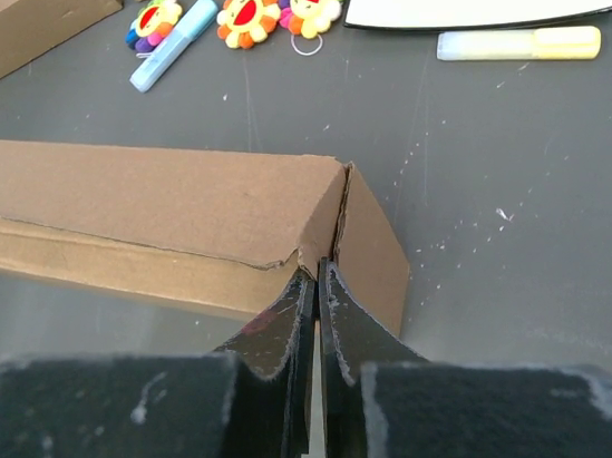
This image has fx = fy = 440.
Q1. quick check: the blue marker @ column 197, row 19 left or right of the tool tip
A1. Left.

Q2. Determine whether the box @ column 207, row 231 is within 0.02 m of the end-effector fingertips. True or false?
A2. False.

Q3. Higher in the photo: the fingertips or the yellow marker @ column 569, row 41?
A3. The yellow marker @ column 569, row 41.

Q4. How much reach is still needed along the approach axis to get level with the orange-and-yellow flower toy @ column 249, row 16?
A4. Approx. 0.330 m.

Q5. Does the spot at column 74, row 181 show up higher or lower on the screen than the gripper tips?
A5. Higher.

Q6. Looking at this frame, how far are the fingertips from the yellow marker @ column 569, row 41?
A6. Approx. 0.288 m.

